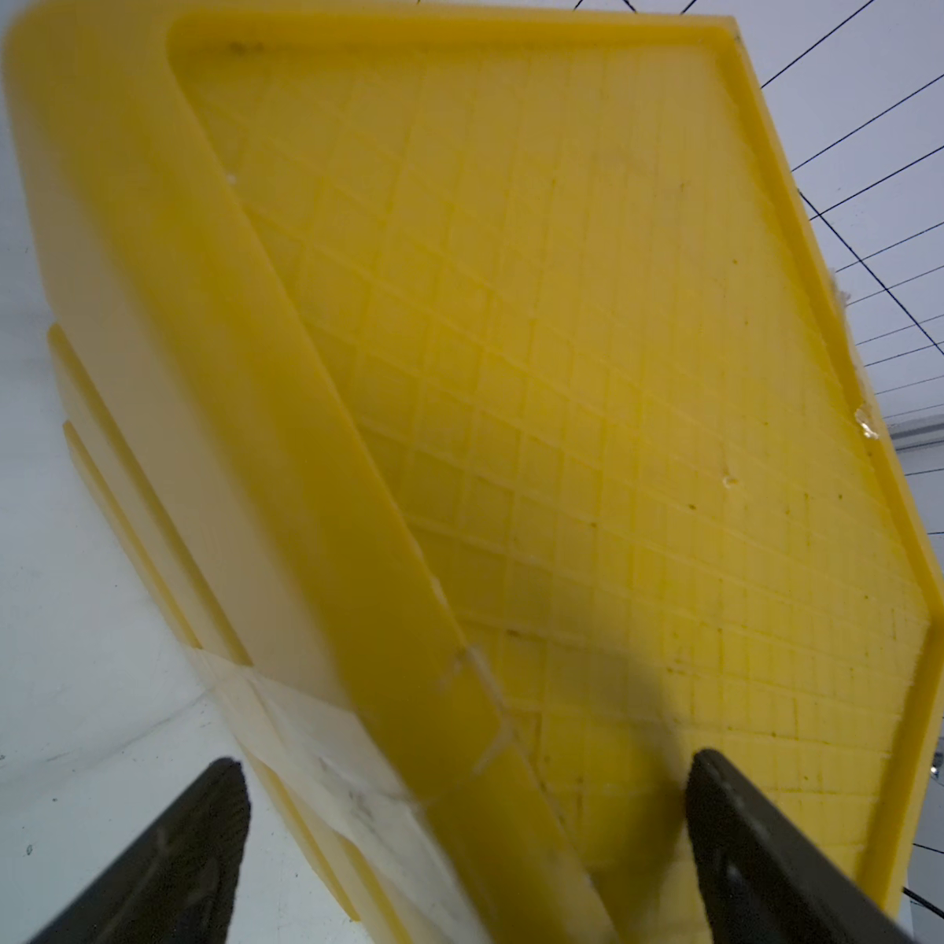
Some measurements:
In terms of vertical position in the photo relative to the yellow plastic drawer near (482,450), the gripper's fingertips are further down.
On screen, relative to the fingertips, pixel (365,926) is lower.
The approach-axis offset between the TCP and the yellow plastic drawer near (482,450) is 1.4 cm.
